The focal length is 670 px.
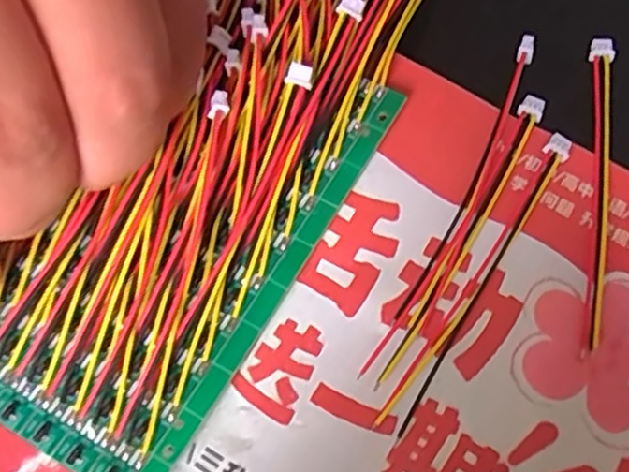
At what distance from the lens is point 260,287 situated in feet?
0.468

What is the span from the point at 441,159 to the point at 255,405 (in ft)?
0.215

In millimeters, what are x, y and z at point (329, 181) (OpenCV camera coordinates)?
(4, -12, 147)

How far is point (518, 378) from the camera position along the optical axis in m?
0.128

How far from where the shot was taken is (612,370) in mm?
124

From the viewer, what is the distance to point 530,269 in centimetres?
13.6

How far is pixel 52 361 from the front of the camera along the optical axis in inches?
5.77

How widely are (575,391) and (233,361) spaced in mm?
68

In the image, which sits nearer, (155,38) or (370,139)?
(155,38)

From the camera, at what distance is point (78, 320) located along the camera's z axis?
0.488ft

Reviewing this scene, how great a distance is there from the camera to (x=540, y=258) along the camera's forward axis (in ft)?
0.447

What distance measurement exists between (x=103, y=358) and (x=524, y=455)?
0.282 ft

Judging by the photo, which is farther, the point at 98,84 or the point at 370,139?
the point at 370,139

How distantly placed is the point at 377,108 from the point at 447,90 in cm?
1.7

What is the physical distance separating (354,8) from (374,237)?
0.049 metres

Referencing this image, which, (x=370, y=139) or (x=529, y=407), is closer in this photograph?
(x=529, y=407)

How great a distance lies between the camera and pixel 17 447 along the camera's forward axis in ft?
0.480

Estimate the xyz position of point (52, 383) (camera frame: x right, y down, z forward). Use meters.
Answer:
(-0.050, 0.030, 0.145)

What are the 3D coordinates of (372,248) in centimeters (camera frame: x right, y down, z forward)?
(1.3, 0.3, 14.4)

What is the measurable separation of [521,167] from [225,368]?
76mm

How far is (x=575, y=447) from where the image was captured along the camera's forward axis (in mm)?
118
